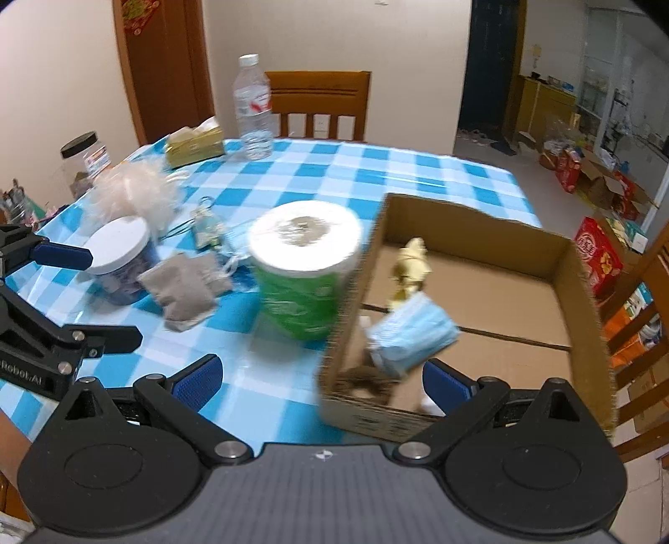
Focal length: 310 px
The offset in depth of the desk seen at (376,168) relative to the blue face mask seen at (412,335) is 0.31 meters.
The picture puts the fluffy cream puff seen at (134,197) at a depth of 0.34 meters.
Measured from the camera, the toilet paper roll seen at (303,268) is 0.23 meters away.
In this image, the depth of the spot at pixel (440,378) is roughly 0.11 meters.
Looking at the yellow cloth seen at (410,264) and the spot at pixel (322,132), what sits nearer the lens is the yellow cloth seen at (410,264).
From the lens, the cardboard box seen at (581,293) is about 0.26 meters away.
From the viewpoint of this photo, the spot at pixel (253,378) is 0.28 meters away.
